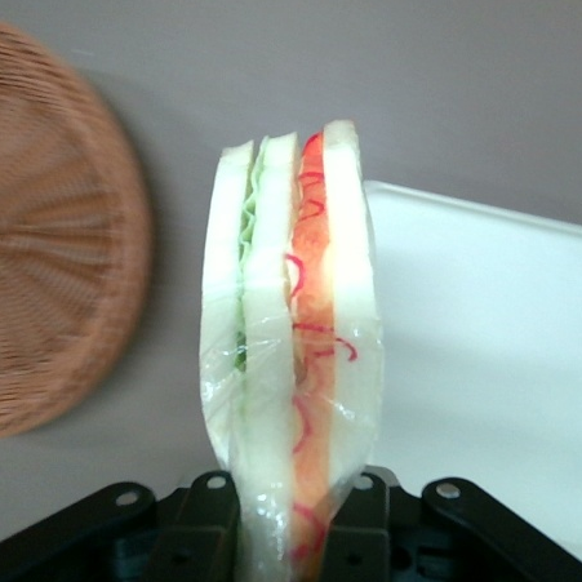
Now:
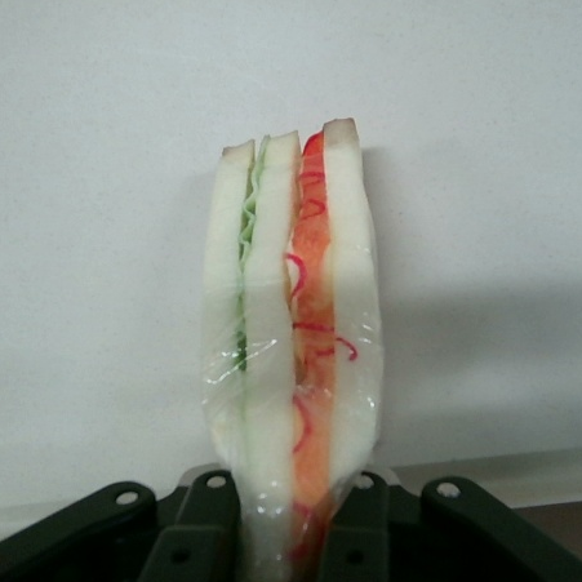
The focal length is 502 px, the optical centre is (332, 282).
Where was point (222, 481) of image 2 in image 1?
on the gripper
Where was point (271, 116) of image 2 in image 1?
[547, 345]
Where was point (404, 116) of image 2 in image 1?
out of view
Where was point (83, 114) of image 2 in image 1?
[455, 310]
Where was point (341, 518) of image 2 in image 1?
on the gripper
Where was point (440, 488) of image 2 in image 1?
on the gripper
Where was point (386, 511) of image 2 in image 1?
on the gripper
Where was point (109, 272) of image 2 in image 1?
[433, 391]
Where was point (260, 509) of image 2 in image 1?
moved
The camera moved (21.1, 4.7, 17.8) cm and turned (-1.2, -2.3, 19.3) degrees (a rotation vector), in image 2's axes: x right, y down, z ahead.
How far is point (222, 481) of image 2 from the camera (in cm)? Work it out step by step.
In image 1: it moves with the camera, so can't triangulate
Depth ≈ 12.0 cm
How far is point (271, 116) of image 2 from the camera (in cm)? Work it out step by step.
In image 1: (547, 345)
Lens distortion: small
Without the rotation = (547, 345) rotated by (1.2, 2.3, -19.3) degrees = (578, 256)
Parallax in x = 578 − 271 = 307 px
Pixels from centre = 578 − 332 = 246 px
Depth = (focal length × move right − pixels from centre × move ahead) ÷ parallax = (502 × 21.1 − 246 × 17.8) ÷ 307 = (10592.2 − 4378.8) ÷ 307 = 6213.4 ÷ 307 = 20.2 cm
